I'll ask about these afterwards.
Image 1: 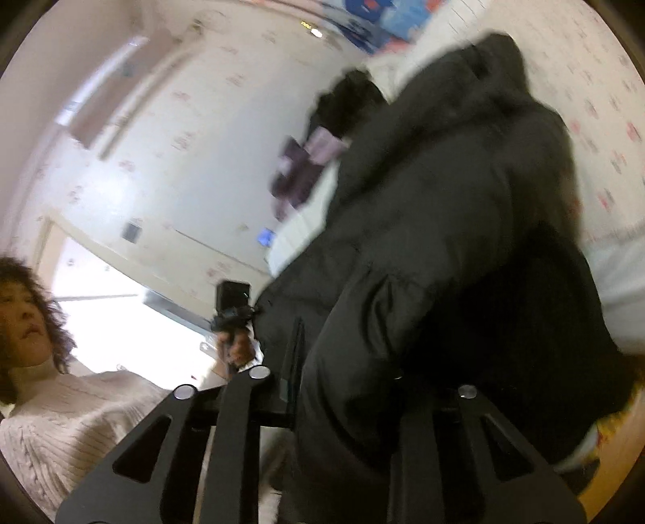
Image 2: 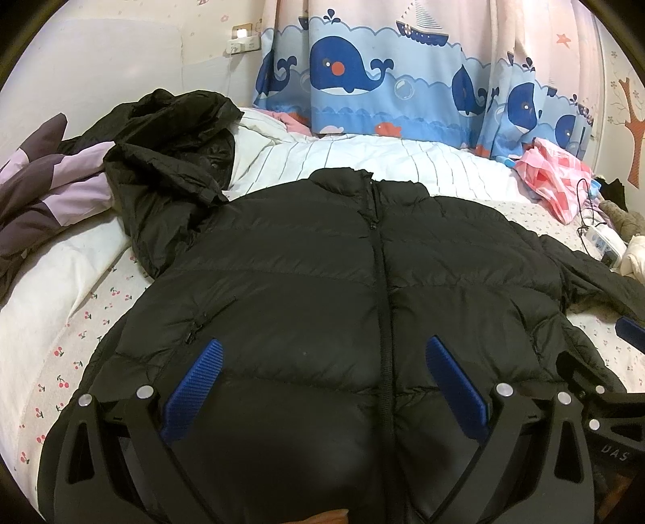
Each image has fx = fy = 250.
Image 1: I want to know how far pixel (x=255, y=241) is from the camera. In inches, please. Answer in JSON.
{"result_in": 47.9}
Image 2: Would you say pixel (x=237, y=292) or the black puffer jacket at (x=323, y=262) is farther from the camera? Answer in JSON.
{"result": "black puffer jacket at (x=323, y=262)"}
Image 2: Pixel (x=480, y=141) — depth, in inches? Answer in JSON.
{"result_in": 28.1}
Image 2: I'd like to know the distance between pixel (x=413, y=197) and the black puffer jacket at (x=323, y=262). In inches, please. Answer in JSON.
{"result_in": 10.6}
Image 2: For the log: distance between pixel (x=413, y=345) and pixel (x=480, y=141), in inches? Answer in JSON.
{"result_in": 37.0}
